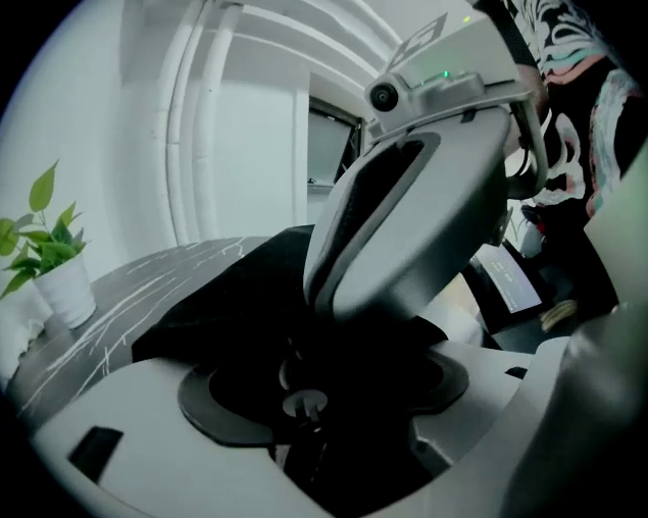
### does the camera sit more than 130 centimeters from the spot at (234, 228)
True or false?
false

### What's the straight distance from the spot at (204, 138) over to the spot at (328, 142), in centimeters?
They're about 128 centimeters apart.

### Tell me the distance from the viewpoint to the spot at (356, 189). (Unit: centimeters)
I'd estimate 8 centimeters.

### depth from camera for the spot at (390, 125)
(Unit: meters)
Looks like 0.09 meters.

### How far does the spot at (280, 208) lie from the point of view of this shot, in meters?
It's roughly 0.95 meters from the lens.

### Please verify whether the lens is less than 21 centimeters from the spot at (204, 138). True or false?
false

